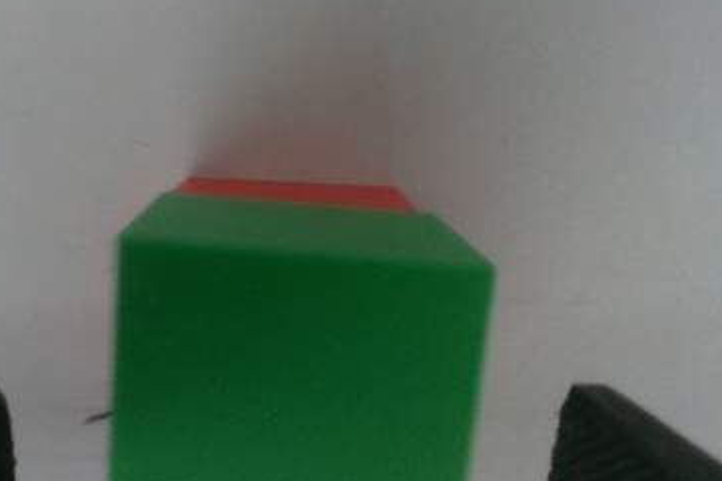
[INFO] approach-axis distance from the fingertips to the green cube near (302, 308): 2.3 cm
